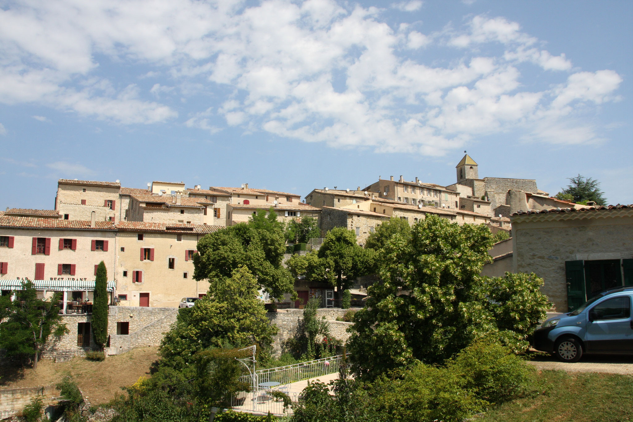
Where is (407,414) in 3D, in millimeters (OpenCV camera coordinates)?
(2334, 5241, 11164)

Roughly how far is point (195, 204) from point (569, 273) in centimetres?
4053

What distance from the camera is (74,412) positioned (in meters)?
26.4

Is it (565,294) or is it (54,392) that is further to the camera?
(54,392)

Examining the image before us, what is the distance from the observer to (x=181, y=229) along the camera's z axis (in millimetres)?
39906

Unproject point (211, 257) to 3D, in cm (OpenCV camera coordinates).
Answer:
(-794, 352, 3275)

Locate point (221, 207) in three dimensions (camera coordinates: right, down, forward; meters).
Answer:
(-12.86, -0.46, 58.69)

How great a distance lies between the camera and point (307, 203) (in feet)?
233

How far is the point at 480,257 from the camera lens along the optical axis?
15.0 metres

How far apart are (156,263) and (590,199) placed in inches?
2163

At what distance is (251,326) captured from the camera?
2841 cm

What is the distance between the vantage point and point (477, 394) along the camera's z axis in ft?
38.1

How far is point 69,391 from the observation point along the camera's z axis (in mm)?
26531

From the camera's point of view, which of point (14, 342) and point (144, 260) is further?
point (144, 260)

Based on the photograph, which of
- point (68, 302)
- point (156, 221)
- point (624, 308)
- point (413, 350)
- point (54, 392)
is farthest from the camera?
point (156, 221)

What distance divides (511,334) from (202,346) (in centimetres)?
2011

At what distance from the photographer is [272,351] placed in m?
31.4

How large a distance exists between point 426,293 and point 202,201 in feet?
151

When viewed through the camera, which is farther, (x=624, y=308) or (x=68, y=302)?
(x=68, y=302)

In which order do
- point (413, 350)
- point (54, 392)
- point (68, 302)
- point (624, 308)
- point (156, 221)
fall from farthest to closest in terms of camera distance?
1. point (156, 221)
2. point (68, 302)
3. point (54, 392)
4. point (413, 350)
5. point (624, 308)

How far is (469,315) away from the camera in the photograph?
1361 cm

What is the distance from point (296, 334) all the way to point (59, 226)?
21.3m

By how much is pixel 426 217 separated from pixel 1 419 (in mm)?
27567
